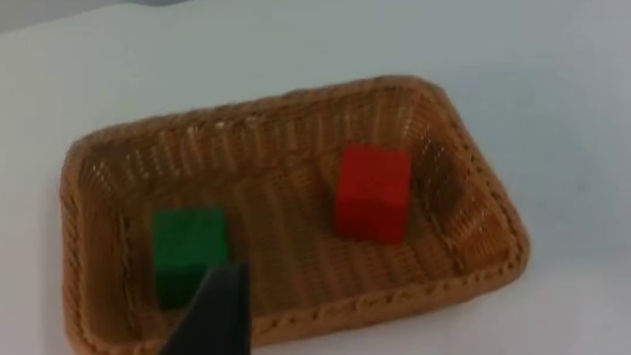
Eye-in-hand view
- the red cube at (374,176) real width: 0.05 metres
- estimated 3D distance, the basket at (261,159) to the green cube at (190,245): 0.12 metres
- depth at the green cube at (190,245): 0.47 metres
